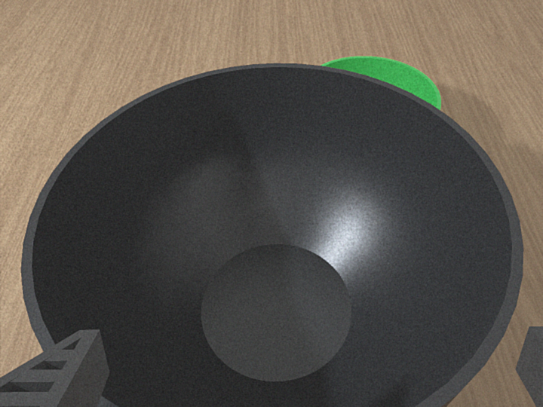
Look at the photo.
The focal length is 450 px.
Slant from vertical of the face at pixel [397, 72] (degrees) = 1
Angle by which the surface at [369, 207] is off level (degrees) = 53
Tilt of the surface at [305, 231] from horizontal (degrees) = 37
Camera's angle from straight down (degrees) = 41
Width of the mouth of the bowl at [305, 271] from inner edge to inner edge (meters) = 0.17
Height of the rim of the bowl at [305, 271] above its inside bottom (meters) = 0.09
